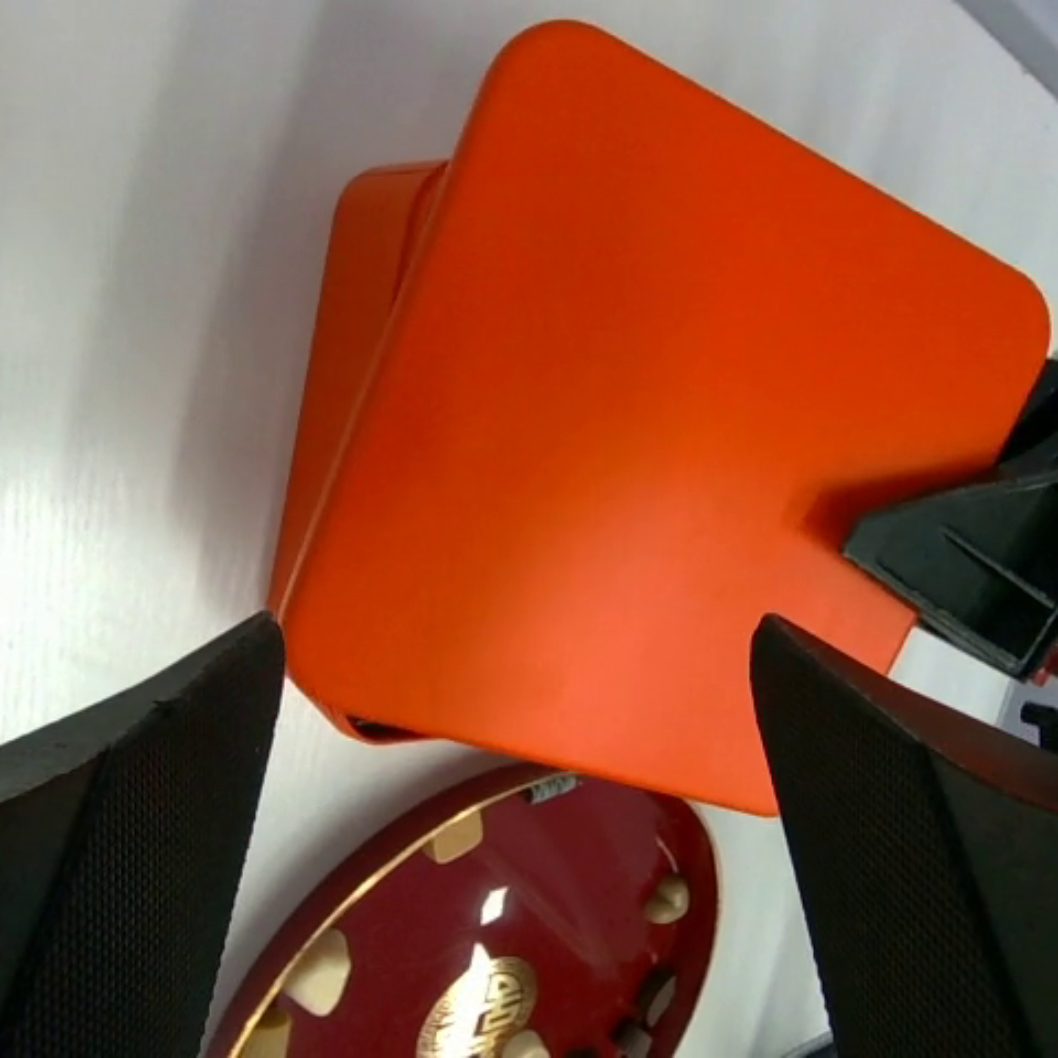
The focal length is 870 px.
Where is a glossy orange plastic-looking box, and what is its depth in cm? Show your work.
Pixel: (633, 347)
Edges: (460, 739), (768, 129)
Apparent span = sqrt((768 - 460)^2 + (739 - 129)^2) = 683 px
True span: about 17.7 cm
Depth = focal length * true span / apparent span = 870 * 17.7 / 683 = 22.5 cm
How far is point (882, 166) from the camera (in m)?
0.45
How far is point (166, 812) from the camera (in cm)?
10.1
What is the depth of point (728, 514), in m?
0.24
